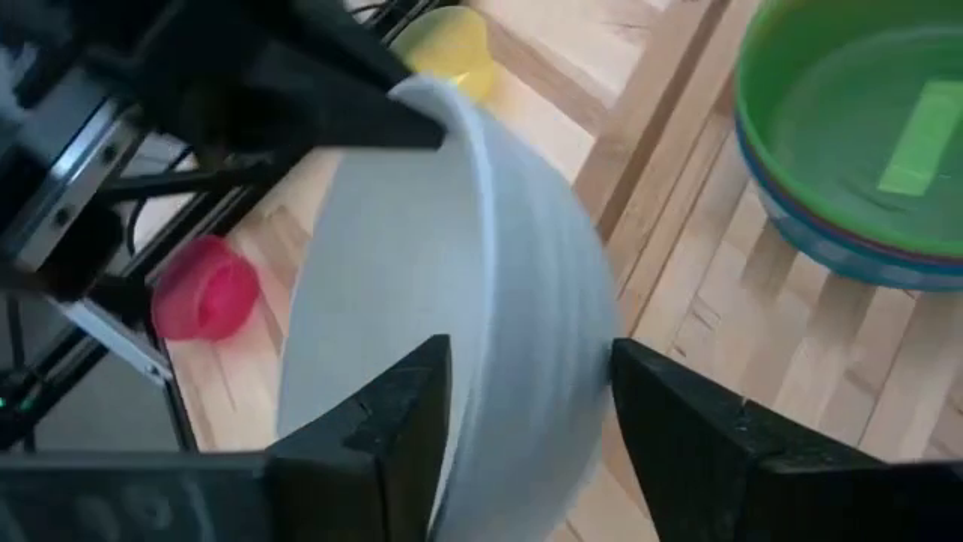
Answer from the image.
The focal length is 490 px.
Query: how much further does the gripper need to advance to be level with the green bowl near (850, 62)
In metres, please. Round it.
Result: 0.09 m
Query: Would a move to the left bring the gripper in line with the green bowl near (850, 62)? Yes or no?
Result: No
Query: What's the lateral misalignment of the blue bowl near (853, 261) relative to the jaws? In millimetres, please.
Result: 110 mm to the right
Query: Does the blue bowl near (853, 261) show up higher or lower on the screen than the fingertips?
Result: Higher
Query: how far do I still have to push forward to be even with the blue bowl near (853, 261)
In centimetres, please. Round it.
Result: 6 cm
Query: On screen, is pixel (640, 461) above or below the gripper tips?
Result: Below
